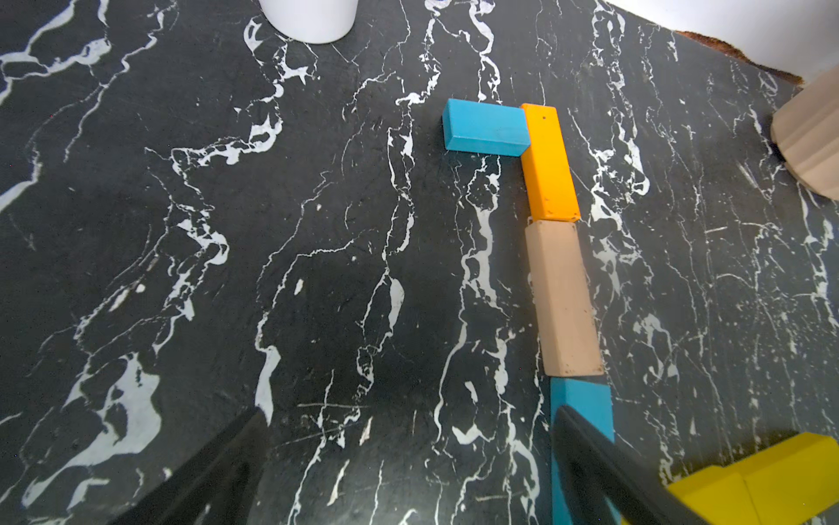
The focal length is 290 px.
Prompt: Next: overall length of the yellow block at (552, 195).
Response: Roughly 0.087 meters at its longest.

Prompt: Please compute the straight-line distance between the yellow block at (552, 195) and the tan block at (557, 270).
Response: Looks like 0.050 meters.

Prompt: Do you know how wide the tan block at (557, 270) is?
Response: I'd estimate 0.033 meters.

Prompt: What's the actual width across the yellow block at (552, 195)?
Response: That'd be about 0.032 meters.

